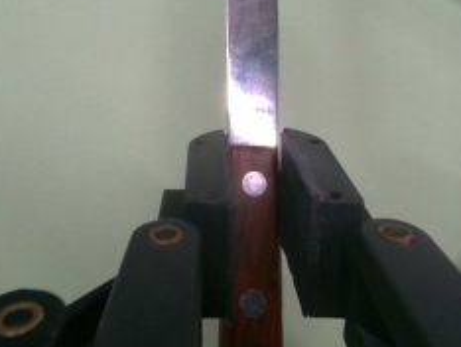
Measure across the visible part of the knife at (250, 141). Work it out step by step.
Physical span ~ 1.0 cm
Opposite edges: (229, 141), (276, 141)
Span in the image = 276 - 229 = 47 px
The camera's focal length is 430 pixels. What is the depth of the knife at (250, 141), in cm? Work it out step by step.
Distance = focal length * physical span / span in the image = 430 * 1.0 / 47 = 9.1 cm
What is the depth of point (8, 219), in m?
0.17
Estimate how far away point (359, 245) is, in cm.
7.0
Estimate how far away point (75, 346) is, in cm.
6.1
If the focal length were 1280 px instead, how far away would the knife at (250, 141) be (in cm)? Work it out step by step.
Distance = focal length * physical span / span in the image = 1280 * 1.0 / 47 = 27.2 cm
